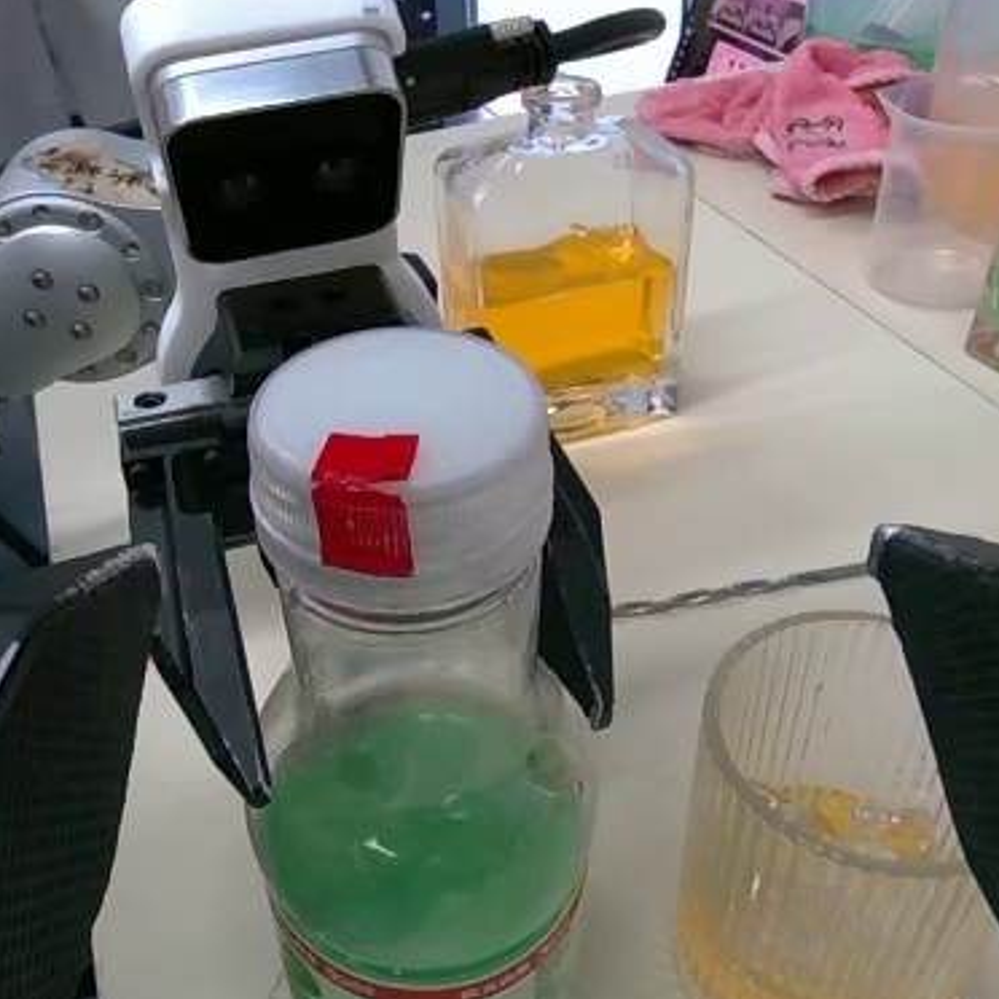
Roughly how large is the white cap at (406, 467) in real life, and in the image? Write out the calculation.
Physical span ~ 3.5 cm
Endpoints: (252, 474), (547, 462)
Span in the image = sqrt((547 - 252)**2 + (474 - 462)**2) = 295 px
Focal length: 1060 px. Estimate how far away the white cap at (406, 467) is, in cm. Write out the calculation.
Distance from the camera = focal length * physical span / span in the image = 1060 * 3.5 / 295 = 12.6 cm
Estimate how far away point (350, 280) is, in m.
0.22
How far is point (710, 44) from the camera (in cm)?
112.7
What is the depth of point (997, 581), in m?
0.08
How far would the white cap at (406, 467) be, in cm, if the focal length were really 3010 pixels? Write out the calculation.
Distance from the camera = focal length * physical span / span in the image = 3010 * 3.5 / 295 = 35.7 cm
